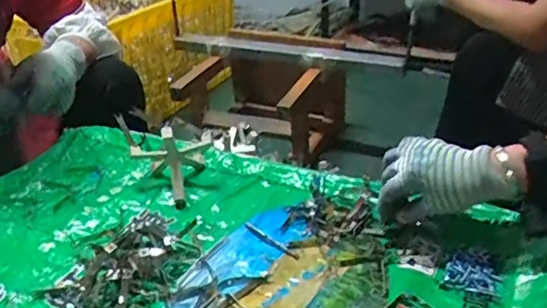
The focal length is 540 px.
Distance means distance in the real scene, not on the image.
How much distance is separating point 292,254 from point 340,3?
240.7 cm

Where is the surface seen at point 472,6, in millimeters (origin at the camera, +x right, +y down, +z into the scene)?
(489, -361, 1332)

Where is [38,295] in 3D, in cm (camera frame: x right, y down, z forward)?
(-24.3, 14.7, 56.3)

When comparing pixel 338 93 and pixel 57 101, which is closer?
pixel 57 101

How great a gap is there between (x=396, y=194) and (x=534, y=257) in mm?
157

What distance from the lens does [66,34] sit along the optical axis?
0.938 metres

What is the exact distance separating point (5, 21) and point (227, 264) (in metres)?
0.636

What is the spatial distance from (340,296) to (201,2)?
139.7cm

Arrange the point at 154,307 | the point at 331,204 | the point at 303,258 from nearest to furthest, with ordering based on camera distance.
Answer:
1. the point at 154,307
2. the point at 303,258
3. the point at 331,204

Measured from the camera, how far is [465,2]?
1.383 meters

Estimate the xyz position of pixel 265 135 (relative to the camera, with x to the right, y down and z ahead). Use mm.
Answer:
(-23, -49, 1488)

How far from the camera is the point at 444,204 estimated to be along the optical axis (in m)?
0.589

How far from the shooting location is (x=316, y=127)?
5.691 ft

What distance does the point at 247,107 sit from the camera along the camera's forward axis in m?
1.870

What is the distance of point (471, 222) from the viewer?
634 millimetres

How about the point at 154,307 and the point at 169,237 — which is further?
the point at 169,237

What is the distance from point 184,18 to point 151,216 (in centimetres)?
117.0

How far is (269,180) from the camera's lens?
74.0 centimetres

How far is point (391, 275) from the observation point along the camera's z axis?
0.583 meters

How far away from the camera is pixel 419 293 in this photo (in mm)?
554

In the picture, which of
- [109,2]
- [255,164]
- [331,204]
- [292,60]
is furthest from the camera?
[109,2]

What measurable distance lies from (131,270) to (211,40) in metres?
1.240
